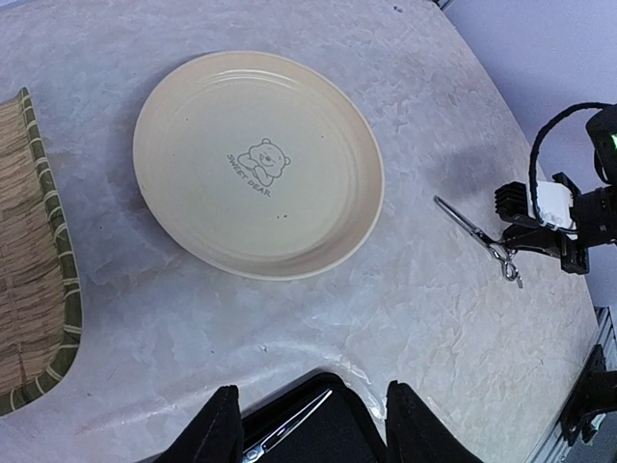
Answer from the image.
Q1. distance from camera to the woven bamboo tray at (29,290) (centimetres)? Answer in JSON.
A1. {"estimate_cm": 16.1}

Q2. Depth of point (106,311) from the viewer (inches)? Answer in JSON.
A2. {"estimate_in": 7.5}

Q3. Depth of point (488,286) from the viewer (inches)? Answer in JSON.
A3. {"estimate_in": 13.4}

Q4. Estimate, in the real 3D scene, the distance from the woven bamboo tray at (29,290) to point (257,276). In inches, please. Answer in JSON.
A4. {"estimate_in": 6.0}

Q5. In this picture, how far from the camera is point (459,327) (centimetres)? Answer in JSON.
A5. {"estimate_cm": 30.4}

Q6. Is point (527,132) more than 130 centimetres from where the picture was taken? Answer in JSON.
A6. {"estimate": false}

